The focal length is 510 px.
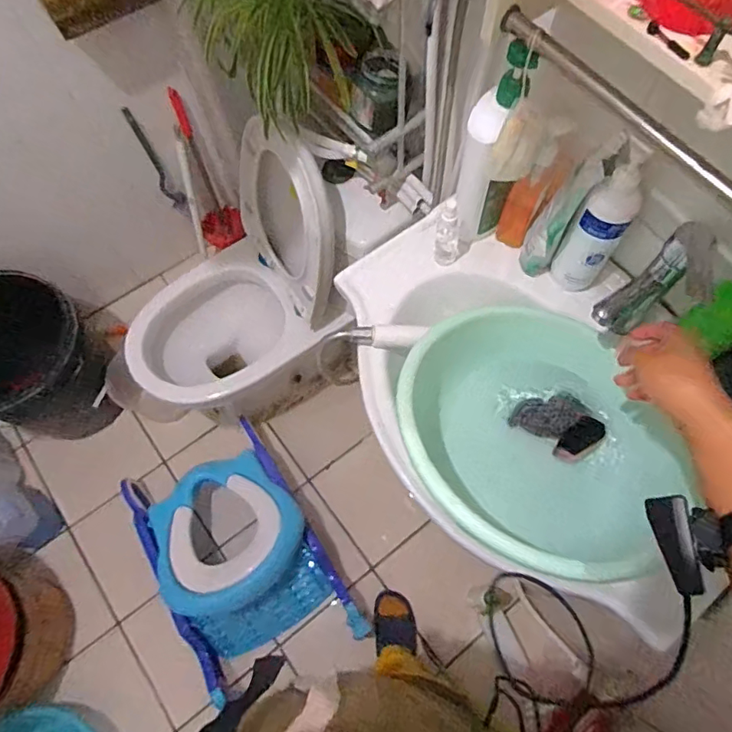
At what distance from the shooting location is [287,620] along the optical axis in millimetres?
1351

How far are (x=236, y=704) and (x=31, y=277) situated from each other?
3.997ft

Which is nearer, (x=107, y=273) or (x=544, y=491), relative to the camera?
(x=544, y=491)

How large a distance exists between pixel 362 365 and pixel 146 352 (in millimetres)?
798

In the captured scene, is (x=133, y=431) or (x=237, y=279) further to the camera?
(x=133, y=431)

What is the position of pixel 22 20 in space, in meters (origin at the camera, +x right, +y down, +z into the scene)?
(-0.715, -0.722, 1.098)

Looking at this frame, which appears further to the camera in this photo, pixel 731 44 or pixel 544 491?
pixel 544 491

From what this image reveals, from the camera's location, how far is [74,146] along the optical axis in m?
1.34

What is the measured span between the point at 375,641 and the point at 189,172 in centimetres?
139.0

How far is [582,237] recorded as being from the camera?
26.74 inches

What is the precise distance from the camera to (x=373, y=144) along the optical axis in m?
0.89

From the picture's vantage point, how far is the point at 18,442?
1.50 m

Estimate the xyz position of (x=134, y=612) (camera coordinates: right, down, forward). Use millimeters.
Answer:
(-651, 697, 1463)

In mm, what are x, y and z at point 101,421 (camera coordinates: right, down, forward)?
(-787, 165, 1554)

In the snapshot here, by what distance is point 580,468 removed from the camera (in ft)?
2.27

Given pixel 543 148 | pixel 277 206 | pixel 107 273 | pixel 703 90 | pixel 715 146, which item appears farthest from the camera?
pixel 107 273

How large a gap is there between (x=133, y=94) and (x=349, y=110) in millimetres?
728

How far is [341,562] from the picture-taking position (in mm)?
1446

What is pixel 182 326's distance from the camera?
137.9 cm

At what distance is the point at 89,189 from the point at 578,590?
1.53m

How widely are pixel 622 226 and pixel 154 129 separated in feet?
4.11

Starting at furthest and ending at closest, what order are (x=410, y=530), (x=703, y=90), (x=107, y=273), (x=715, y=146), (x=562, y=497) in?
1. (x=107, y=273)
2. (x=410, y=530)
3. (x=562, y=497)
4. (x=715, y=146)
5. (x=703, y=90)

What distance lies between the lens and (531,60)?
20.00 inches
